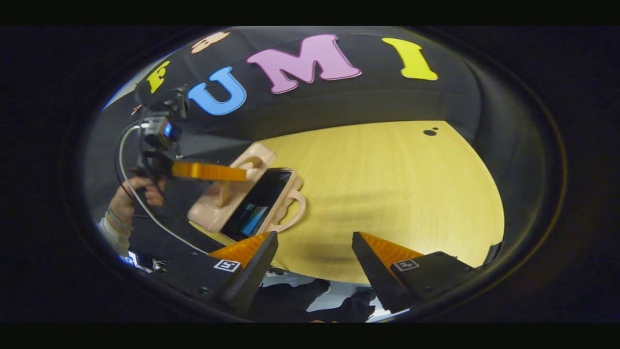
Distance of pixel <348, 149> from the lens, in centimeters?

52.5

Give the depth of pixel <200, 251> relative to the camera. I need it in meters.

0.333

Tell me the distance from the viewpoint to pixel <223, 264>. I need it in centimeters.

6.6

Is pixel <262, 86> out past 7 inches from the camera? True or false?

True

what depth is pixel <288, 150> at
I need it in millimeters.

675

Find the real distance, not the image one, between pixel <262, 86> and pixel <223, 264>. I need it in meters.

0.707

